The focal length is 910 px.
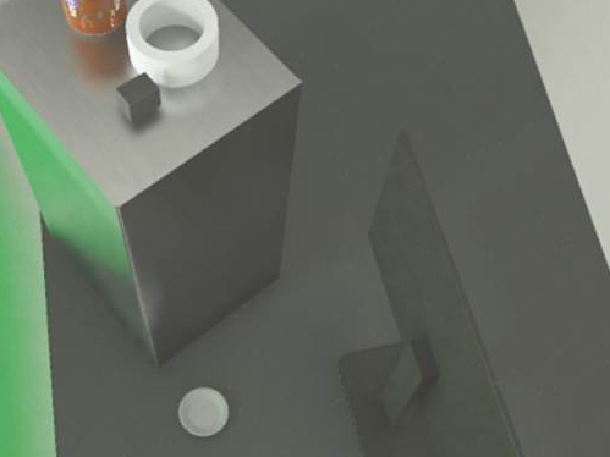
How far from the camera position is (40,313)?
2412 mm

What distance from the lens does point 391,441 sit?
1465mm

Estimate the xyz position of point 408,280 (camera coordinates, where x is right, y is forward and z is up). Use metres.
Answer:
(0.145, 1.298, -0.073)

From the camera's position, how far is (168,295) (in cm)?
128.0

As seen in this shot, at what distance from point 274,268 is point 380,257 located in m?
0.199

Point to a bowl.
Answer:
[203,412]

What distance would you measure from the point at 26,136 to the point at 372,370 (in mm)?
684

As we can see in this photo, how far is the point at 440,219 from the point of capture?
1.660 meters

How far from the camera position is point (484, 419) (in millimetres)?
1101

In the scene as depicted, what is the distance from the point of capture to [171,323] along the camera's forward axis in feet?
4.525

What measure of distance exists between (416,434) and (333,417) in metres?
0.134

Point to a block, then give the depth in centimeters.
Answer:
(138,97), 100.3 centimeters

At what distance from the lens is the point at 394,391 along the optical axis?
4.594ft

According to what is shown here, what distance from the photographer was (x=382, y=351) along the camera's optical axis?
1531 millimetres

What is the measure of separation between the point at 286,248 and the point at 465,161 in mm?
377

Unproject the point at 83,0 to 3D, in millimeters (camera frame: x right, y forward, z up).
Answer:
(-249, 1019, 257)
